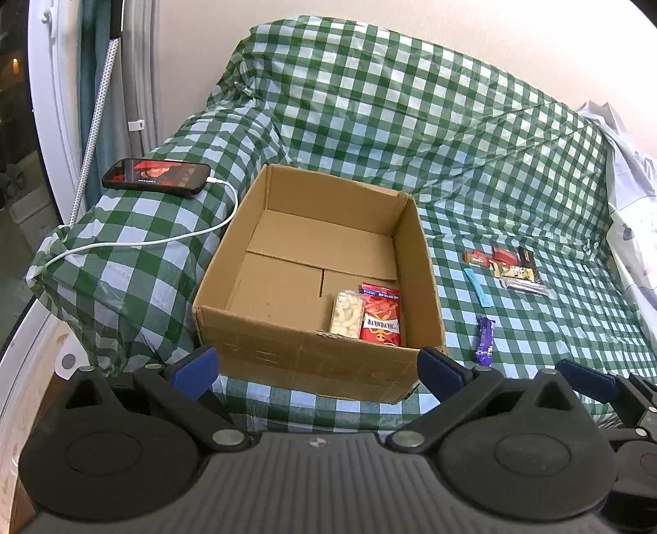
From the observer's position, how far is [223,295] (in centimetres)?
40.8

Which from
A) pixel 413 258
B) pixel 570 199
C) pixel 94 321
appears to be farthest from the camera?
pixel 570 199

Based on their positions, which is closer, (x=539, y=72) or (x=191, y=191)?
(x=191, y=191)

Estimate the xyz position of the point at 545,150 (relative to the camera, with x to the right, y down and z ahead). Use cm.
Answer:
(70.8, -38.9, 70.4)

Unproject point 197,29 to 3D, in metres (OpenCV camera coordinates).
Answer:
(-0.401, -0.798, 0.693)

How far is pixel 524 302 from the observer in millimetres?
586

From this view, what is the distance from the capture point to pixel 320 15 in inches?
26.86

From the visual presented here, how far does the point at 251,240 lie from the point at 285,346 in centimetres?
26.7

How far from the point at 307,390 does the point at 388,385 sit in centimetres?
10.7

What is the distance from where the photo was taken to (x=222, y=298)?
1.345 feet

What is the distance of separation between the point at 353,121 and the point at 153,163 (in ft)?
1.716

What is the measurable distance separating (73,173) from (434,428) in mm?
1238

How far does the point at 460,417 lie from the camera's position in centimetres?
6.6

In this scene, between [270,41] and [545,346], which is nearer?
[545,346]

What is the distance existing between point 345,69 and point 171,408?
2.679ft

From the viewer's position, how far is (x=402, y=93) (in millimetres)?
680

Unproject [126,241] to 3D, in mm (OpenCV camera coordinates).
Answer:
(-224, -37, 301)

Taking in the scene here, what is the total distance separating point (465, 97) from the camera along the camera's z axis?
2.189ft

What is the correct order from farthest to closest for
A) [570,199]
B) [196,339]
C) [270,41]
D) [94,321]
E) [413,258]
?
[570,199] > [270,41] > [413,258] > [196,339] > [94,321]

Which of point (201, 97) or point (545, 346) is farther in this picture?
point (201, 97)

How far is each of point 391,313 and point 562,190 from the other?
0.837 m

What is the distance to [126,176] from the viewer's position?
365 millimetres

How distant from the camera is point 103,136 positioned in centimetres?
64.4
